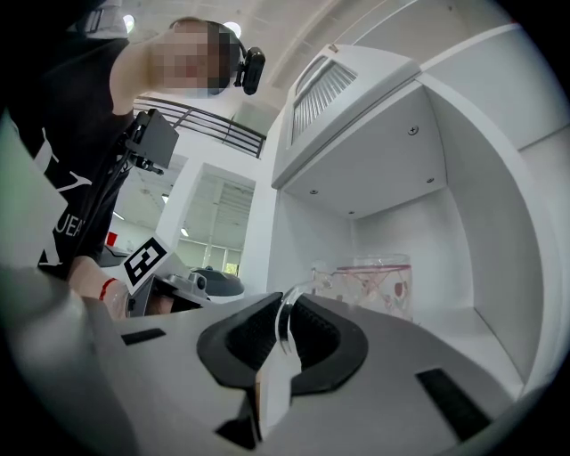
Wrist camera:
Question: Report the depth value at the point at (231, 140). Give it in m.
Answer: 2.200 m from the camera.

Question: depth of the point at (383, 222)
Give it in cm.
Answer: 29.5 cm from the camera.

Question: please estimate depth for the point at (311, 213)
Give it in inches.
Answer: 11.2 in, roughly.

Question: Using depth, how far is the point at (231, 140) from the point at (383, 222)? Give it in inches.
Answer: The distance is about 111.9 in.

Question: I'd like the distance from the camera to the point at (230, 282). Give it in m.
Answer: 0.713 m or so.

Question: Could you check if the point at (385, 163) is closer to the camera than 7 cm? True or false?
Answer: false

